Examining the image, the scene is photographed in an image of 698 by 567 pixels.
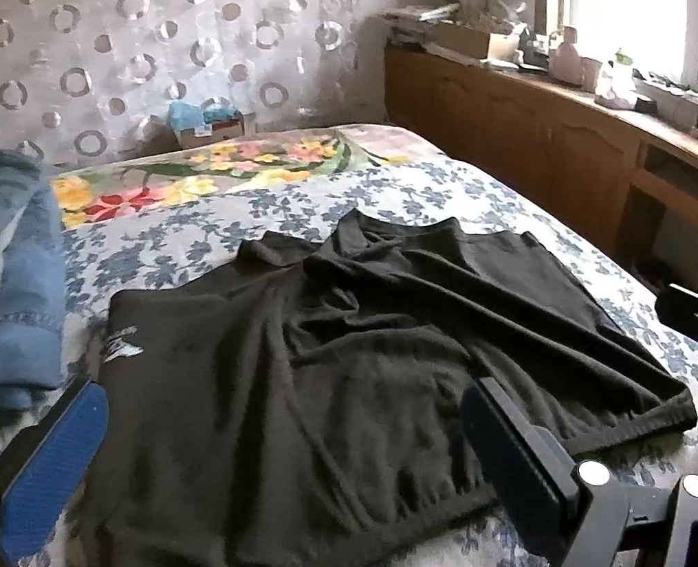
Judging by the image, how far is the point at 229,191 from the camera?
3.368 feet

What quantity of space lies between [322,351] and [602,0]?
1.948m

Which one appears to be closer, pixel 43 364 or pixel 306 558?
pixel 306 558

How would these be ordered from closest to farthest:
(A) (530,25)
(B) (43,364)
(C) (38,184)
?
(B) (43,364)
(C) (38,184)
(A) (530,25)

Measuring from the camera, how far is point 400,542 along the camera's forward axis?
165mm

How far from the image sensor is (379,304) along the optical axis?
0.974 ft

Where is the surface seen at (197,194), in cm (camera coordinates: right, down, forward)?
(-37.8, -22.6, 101.2)

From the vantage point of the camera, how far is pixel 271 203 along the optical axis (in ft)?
1.423

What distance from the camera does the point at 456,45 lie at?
1616 millimetres

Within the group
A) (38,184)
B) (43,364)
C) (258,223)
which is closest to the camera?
(43,364)

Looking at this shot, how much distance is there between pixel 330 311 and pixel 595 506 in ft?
0.769

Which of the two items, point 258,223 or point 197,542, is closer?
point 197,542

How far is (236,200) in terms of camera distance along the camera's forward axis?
439 mm

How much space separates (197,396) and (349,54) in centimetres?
207.6

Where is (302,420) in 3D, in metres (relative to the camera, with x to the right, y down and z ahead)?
(-0.024, 0.075, 0.224)

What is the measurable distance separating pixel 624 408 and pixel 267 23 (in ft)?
6.596

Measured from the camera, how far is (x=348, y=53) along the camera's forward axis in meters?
1.911

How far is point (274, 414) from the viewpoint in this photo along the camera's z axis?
0.725 ft

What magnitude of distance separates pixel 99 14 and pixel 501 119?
1.731 m

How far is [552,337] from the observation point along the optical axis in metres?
0.279

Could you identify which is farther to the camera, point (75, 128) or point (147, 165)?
point (75, 128)

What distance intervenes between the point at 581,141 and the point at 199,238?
4.272ft

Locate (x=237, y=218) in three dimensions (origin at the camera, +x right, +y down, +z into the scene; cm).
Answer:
(-10.9, -6.4, 40.7)
